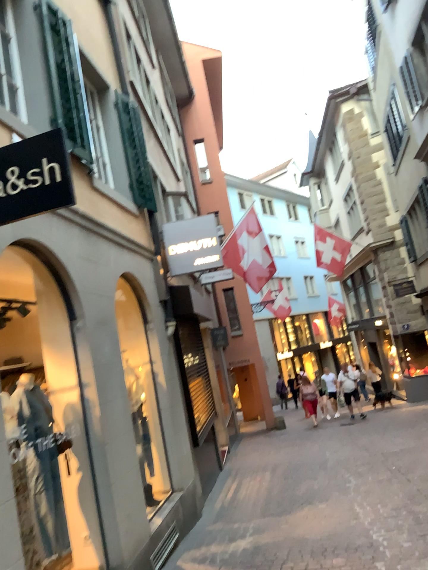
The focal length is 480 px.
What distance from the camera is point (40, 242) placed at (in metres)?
3.67

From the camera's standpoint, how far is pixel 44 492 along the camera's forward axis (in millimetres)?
3389

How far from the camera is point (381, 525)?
4387mm

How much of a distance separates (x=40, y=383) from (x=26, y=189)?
2215mm

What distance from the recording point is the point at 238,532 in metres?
4.86

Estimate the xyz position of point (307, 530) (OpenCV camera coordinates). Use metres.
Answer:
(0.90, 2.40, 4.55)

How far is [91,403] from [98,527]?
982mm

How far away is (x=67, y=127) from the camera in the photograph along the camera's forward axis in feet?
14.6

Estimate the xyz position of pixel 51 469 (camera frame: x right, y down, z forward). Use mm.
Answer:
(-1173, 1386, 3459)

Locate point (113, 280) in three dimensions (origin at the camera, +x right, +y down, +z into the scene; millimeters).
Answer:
(-1023, 17, 4914)

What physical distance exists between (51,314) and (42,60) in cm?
236

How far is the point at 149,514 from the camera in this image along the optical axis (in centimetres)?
448

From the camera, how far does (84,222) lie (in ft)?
14.5

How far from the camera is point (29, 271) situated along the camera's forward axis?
13.3 feet

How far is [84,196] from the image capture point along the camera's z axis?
15.1 ft
